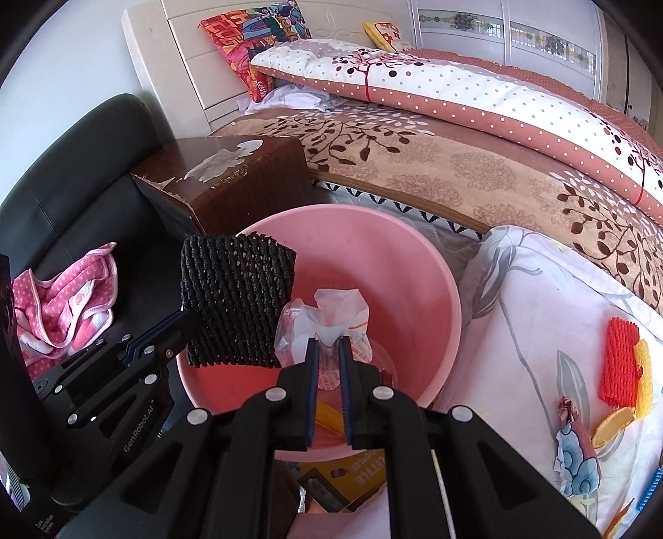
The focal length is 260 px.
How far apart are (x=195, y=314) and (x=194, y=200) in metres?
0.156

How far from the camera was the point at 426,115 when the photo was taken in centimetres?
40.8

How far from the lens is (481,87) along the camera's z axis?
0.994 feet

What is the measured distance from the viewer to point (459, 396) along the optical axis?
15.2 centimetres

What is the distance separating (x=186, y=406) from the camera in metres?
0.306

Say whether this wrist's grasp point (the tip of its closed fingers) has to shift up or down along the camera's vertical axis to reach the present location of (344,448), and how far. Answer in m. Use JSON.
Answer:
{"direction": "down", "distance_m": 0.053}

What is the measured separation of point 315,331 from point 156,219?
0.651 metres

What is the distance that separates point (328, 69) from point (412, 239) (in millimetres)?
505

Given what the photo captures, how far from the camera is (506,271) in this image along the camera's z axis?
213mm

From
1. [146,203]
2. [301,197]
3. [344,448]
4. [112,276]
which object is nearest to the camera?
[344,448]

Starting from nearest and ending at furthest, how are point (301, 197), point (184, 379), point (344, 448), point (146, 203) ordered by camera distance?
point (344, 448) < point (184, 379) < point (301, 197) < point (146, 203)

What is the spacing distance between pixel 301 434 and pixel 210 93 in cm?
91.0

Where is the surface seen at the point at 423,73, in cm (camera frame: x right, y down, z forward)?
(18.2, -40.4, 34.7)

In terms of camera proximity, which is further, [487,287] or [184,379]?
[487,287]

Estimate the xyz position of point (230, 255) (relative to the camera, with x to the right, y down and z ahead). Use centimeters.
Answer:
(-6.5, -1.7, 15.9)

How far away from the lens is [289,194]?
0.342 metres

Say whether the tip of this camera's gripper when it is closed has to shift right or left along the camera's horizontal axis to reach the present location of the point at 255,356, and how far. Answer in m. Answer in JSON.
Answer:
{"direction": "left", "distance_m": 0.054}

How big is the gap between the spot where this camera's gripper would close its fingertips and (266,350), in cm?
6.3

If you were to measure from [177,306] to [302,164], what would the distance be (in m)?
0.325

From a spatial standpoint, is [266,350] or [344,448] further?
[266,350]

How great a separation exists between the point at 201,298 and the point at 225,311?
18mm

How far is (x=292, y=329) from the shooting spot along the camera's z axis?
0.457 feet

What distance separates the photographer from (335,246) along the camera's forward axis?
274 mm

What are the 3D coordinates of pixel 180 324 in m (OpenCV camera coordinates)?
(-0.090, 0.026, 0.134)

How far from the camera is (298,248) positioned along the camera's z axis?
27.9 centimetres

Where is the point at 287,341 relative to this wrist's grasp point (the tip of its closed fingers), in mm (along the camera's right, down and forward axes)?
(-25, -3, 13)
